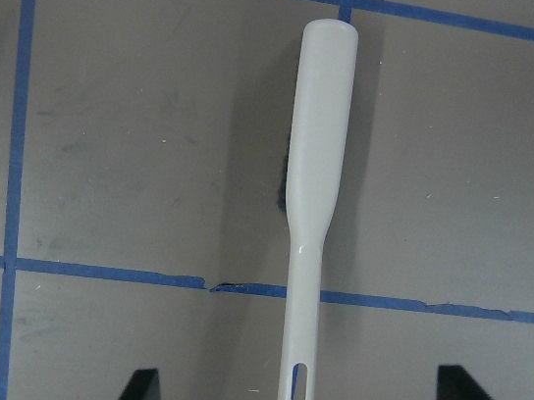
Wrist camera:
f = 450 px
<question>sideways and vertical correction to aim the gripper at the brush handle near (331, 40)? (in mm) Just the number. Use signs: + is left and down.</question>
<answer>-34, -161</answer>
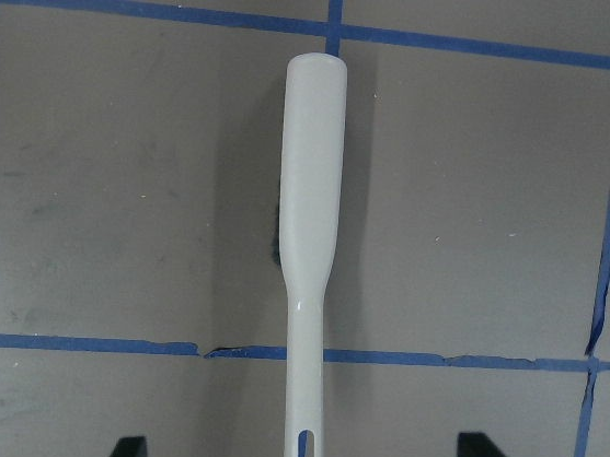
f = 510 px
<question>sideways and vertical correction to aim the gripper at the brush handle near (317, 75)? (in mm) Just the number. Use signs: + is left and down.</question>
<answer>-21, -159</answer>
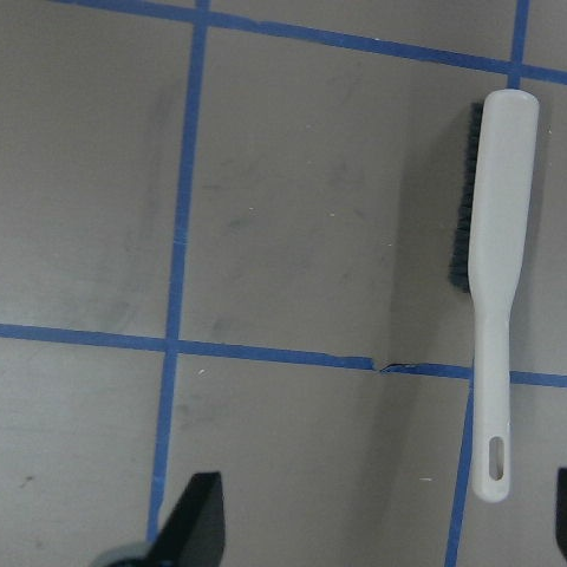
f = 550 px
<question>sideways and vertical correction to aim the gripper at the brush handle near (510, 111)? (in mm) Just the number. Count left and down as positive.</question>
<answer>-98, -155</answer>
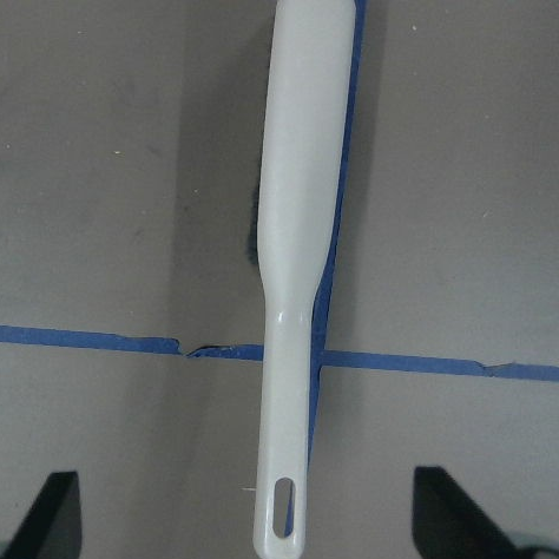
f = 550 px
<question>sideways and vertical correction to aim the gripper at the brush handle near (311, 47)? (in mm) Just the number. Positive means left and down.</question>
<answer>-39, -160</answer>
